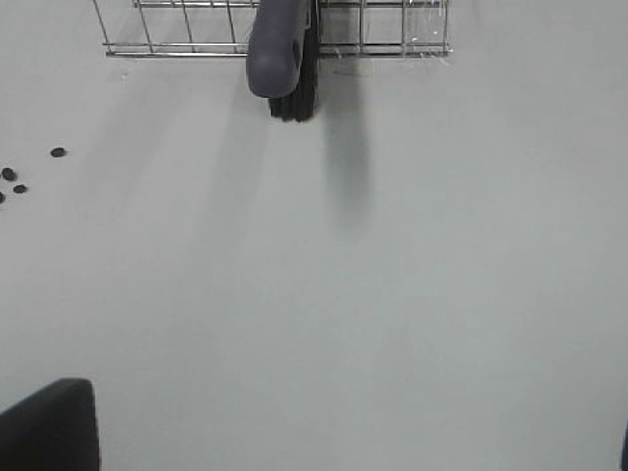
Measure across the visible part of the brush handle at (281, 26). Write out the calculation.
True span ~ 2.9 cm
Edge pixels: (253, 21), (304, 30)
Span in the image = sqrt((304 - 253)**2 + (30 - 21)**2) = 52 px
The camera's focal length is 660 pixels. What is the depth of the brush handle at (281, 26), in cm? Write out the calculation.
Depth = focal length * true span / span in the image = 660 * 2.9 / 52 = 36.8 cm
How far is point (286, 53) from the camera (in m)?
0.355
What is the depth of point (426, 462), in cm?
35.1
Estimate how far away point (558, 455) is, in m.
0.353
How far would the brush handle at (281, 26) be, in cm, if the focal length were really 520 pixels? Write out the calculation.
Depth = focal length * true span / span in the image = 520 * 2.9 / 52 = 29.0 cm
